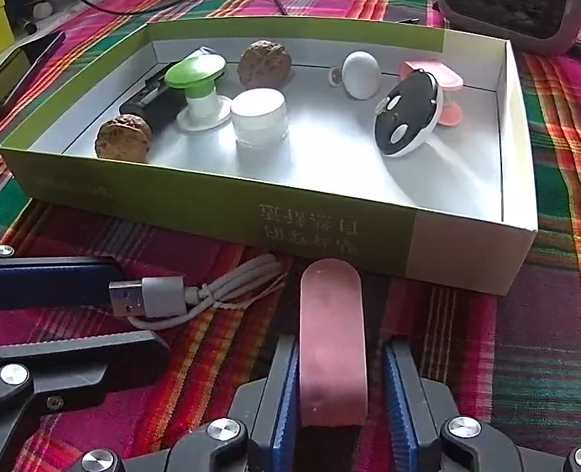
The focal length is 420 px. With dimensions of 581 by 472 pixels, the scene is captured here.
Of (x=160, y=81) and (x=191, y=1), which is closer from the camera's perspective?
(x=160, y=81)

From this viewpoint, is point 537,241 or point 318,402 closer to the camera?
point 318,402

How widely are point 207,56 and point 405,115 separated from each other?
111 millimetres

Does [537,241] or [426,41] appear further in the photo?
[426,41]

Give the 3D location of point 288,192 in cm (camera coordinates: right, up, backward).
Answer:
(-0.1, 1.3, -12.7)

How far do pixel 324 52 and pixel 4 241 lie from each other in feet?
0.693

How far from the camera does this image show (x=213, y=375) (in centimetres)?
12.9

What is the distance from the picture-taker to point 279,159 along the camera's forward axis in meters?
0.191

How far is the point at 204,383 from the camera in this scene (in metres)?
0.127

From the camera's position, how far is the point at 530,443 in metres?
0.099

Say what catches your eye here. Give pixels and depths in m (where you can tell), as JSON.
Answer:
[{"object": "phone", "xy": [8, 80], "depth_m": 0.316}, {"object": "white USB cable", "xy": [178, 294]}, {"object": "green-walled cardboard box", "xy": [273, 209], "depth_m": 0.136}, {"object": "black-and-white round gadget", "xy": [407, 114], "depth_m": 0.171}, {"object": "pink clip", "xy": [437, 73]}]

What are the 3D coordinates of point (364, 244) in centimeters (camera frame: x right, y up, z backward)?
(2.4, -0.3, -13.4)

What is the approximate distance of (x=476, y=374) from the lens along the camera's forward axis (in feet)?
0.383

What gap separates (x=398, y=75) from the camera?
230 mm

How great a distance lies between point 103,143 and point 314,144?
0.103 m

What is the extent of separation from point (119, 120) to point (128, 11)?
31.6 cm

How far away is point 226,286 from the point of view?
144mm

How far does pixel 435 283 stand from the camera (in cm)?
13.7
